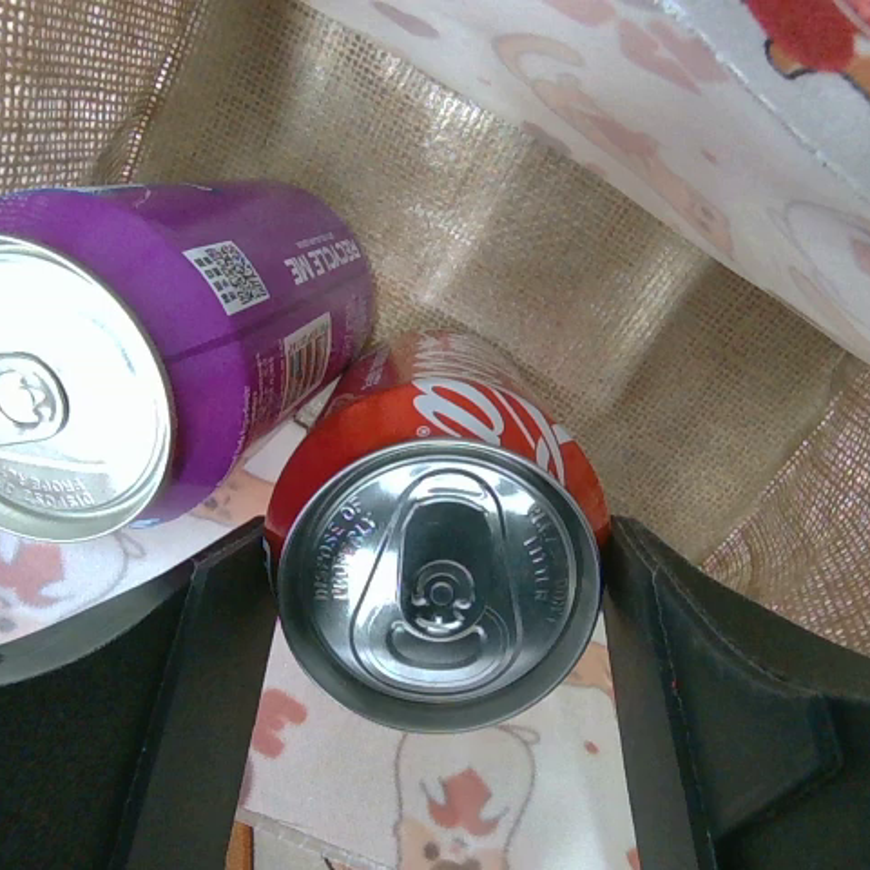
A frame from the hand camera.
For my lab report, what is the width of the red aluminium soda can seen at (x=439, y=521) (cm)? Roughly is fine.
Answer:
I'd estimate 6 centimeters.
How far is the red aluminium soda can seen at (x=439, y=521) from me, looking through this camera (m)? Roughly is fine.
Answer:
Maybe 0.12 meters.
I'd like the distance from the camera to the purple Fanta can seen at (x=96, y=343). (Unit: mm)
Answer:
About 111 millimeters.
